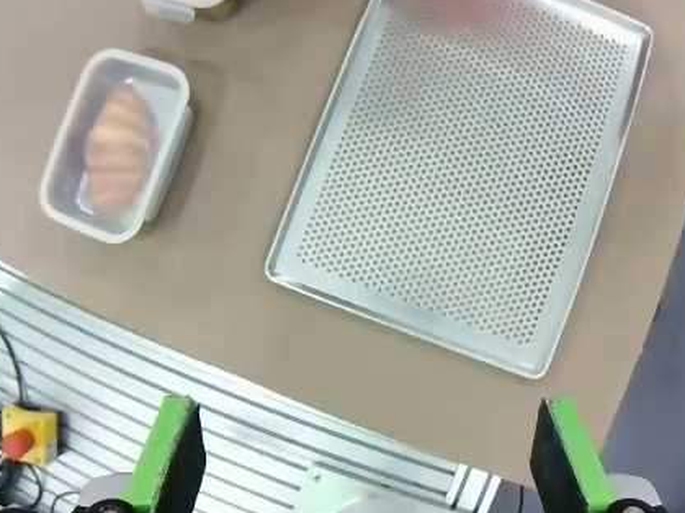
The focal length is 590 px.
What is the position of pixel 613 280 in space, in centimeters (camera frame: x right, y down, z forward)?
(28.3, 2.6, 57.5)

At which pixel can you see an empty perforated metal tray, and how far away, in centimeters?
(470,151), 59.3 centimeters

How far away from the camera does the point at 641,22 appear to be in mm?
572

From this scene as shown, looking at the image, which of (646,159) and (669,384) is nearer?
(646,159)

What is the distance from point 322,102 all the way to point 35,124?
1.180 feet

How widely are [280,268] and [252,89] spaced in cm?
19.7

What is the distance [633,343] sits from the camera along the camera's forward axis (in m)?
0.571

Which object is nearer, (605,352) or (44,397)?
(605,352)

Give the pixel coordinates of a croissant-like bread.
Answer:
(120,136)

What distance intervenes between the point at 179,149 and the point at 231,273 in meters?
0.144

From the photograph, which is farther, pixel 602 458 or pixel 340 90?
pixel 602 458

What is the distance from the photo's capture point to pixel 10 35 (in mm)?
659

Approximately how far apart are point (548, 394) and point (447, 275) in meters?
0.166

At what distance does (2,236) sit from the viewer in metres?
0.652

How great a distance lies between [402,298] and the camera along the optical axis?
597 millimetres

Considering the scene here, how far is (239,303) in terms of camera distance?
2.025ft

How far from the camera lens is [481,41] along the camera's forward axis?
1.946ft

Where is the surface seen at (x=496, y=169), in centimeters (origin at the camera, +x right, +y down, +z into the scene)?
(15.7, -8.9, 58.9)

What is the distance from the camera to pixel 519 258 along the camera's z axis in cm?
58.5
